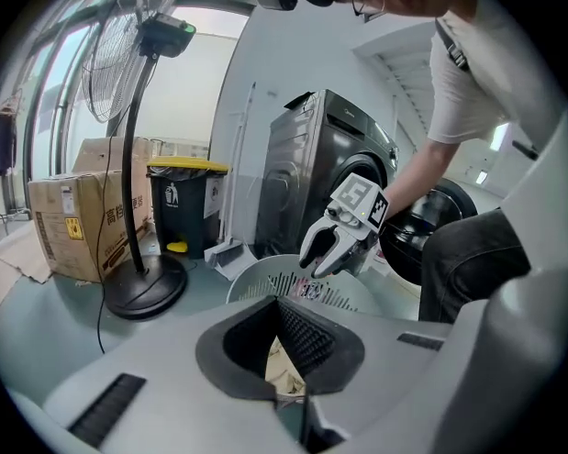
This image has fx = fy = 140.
What depth does the camera see the dustpan near x=230, y=253 at (m)? -> 0.738
Which one is farther, camera-wise: the dark washing machine near x=322, y=167 or the surface at x=150, y=208? -> surface at x=150, y=208
Quick one: depth of the yellow-lidded bin near x=180, y=204 (m)? -> 0.581
Work out how far the surface at x=384, y=260 is from the camera's viewpoint. In m, please. -> 1.012
Work out how far the surface at x=208, y=137 is from the camera's viewpoint. In m, please. -> 0.951
